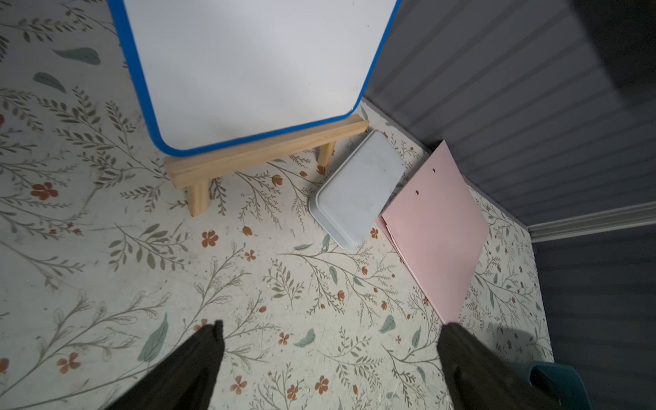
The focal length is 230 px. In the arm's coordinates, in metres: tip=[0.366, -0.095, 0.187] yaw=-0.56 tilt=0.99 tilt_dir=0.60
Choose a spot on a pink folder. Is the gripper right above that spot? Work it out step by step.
Pink folder: pixel (434, 224)
Where the gripper would land: (237, 319)
Error right in the picture ≈ 0.331 m
Error up in the picture ≈ 0.147 m
Picture right, in the arm's axes = (cos(yaw), sin(yaw)) = (cos(-0.56), sin(-0.56)) = (0.847, -0.531)
Picture up, in the arm's axes = (-sin(yaw), cos(yaw)) = (0.531, 0.847)
Move = error right × picture right + error up × picture up = 0.331 × (0.847, -0.531) + 0.147 × (0.531, 0.847) = (0.358, -0.051) m
New position = tip + move = (0.366, -0.095) + (0.358, -0.051) = (0.724, -0.146) m
Length of the move = √(0.358² + (-0.051)²) = 0.362 m
Lined up (within 0.02 m)? 0.362 ≥ 0.02, so no
